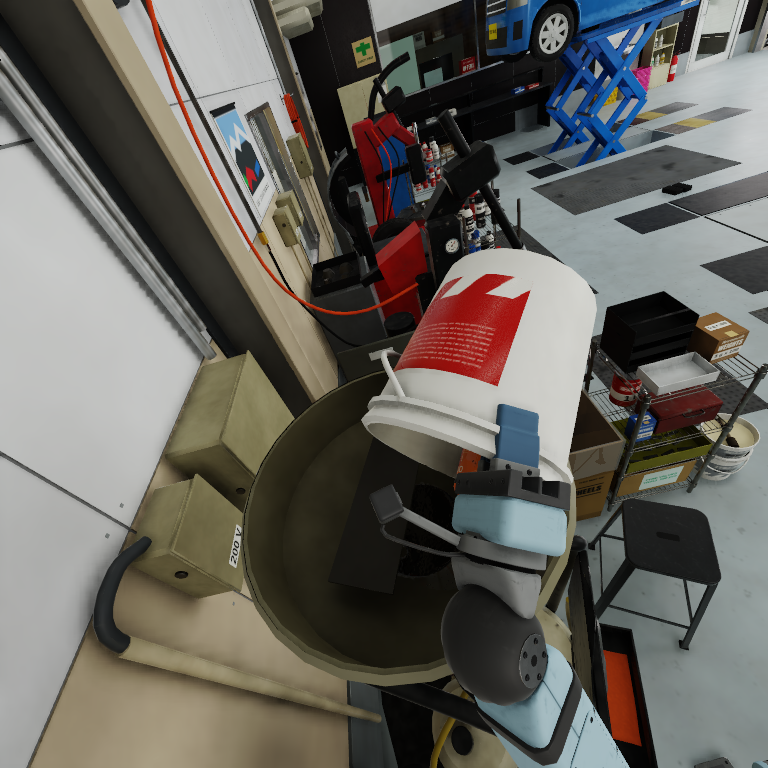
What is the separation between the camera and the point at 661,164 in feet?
16.544

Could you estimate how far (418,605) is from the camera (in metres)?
0.554

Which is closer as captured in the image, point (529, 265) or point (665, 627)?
point (529, 265)

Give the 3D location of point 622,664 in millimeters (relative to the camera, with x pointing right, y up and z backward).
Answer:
(672, -791, -1007)

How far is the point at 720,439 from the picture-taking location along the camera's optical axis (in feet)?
5.484

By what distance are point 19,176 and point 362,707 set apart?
2035 mm

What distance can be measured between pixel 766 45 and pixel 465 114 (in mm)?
6690

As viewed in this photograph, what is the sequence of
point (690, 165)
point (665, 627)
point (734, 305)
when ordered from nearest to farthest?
point (665, 627)
point (734, 305)
point (690, 165)

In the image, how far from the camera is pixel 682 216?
3.977 m

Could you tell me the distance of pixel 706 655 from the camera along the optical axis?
1.541 m

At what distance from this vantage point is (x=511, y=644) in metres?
0.243

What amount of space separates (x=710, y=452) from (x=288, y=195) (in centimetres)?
289.5

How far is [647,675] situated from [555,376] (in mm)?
1995

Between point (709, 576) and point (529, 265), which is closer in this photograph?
point (529, 265)

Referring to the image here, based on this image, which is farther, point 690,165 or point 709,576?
point 690,165

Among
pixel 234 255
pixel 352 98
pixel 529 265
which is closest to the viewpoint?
pixel 529 265

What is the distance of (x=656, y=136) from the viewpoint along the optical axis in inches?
237.74

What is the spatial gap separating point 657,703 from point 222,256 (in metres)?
2.387

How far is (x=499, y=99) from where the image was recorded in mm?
7525

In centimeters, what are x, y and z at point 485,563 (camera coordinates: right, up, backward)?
(7.7, -13.7, -27.2)

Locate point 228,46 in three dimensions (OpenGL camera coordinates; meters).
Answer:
(-1.045, 2.269, -2.400)

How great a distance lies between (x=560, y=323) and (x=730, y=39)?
41.587 ft

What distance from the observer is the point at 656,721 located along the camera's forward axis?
1447 mm
